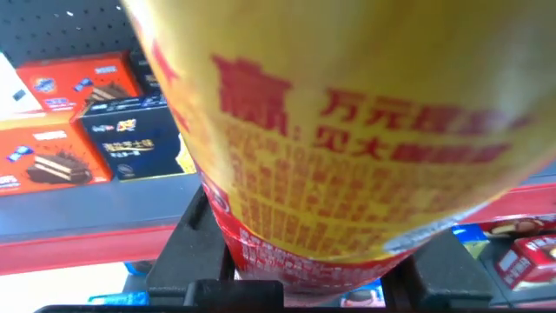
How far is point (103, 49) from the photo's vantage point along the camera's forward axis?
18.10 inches

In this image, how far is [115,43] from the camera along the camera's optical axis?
0.454 meters

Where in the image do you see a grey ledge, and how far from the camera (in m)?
(87, 216), 0.335 m

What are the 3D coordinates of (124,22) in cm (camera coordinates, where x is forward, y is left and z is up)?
(43.7, 23.1, 20.9)

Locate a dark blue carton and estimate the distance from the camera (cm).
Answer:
[130, 143], 33.4 cm

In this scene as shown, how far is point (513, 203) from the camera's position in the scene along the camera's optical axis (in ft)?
1.079

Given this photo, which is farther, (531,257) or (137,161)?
(531,257)

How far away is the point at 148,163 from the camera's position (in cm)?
35.4

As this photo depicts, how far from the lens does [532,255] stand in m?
0.574

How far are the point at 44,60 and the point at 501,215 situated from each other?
0.680 metres

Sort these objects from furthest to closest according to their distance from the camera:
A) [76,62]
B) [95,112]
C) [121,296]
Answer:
[121,296]
[76,62]
[95,112]

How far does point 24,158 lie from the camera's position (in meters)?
0.336

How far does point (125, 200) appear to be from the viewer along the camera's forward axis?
350 mm

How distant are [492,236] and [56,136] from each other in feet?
2.920

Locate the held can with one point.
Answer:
[348,113]

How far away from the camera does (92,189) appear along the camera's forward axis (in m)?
0.367

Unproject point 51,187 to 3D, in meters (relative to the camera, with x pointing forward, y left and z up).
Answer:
(0.369, 0.289, -0.037)

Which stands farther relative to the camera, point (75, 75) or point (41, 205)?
point (75, 75)

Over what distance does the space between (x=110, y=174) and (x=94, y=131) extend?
72 mm

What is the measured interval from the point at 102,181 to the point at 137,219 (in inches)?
3.45
